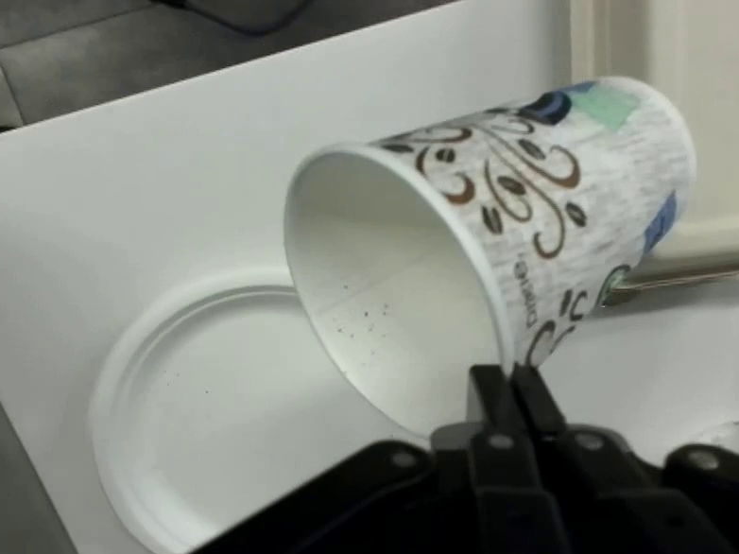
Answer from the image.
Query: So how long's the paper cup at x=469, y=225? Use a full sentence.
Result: Tip to tip, the paper cup at x=469, y=225 measures about 0.121 m.
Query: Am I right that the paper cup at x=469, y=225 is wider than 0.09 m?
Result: No
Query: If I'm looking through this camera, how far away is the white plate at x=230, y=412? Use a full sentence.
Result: The white plate at x=230, y=412 sits 0.453 m from the camera.
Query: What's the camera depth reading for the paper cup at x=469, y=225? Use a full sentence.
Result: The distance between the lens and the paper cup at x=469, y=225 is 0.153 m.
